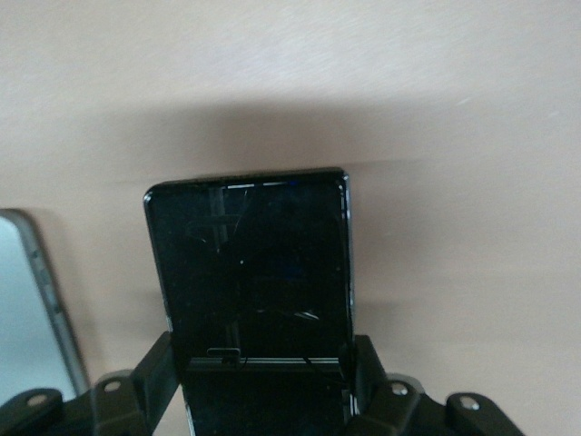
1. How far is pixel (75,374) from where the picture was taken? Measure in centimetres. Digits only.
18.4
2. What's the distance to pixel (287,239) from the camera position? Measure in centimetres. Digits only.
12.0
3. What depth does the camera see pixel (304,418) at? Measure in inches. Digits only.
5.4
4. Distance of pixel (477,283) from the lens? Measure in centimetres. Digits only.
15.8
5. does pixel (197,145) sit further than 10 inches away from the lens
nope
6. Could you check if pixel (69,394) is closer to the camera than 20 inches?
yep
